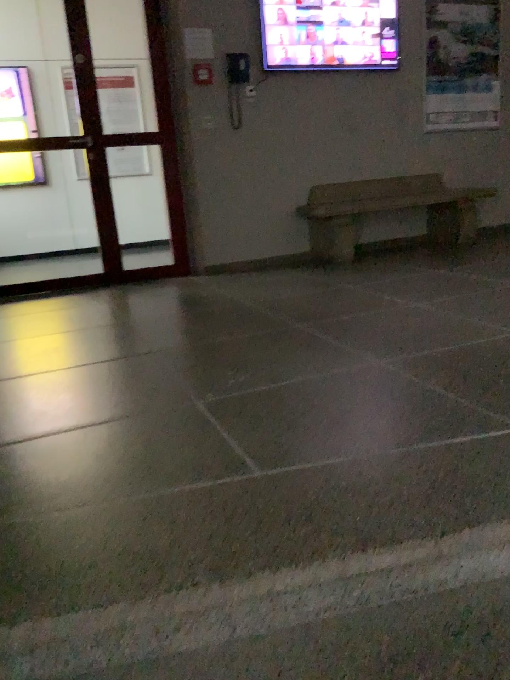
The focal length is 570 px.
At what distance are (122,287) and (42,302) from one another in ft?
1.93

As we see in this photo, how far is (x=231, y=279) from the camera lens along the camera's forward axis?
13.9ft

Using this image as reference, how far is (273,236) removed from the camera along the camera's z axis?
15.6 ft

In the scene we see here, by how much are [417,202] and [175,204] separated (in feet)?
6.32

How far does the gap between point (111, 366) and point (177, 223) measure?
92.5 inches

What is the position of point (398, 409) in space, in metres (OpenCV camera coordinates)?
(0.44, 0.23, 1.73)

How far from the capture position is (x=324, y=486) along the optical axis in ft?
4.37

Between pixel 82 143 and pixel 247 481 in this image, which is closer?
pixel 247 481

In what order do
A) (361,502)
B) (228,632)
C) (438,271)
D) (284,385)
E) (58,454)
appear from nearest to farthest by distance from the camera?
(228,632), (361,502), (58,454), (284,385), (438,271)

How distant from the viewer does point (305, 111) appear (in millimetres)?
4656

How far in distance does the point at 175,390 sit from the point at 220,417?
1.03 ft

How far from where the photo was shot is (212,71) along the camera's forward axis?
4.31 m

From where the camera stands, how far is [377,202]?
14.8 ft

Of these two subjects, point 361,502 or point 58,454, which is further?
point 58,454

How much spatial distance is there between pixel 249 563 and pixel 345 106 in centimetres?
442

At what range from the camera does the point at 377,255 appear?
4.74 metres

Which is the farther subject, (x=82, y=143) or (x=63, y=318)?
(x=82, y=143)

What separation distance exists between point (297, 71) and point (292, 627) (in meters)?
4.34

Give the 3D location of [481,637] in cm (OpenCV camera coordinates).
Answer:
(44, 59, 109)

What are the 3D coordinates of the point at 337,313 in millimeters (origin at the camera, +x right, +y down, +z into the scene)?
(431, -99, 2932)

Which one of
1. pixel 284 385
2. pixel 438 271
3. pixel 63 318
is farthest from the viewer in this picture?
pixel 438 271

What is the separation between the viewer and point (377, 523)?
1.18 m

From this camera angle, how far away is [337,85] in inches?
184
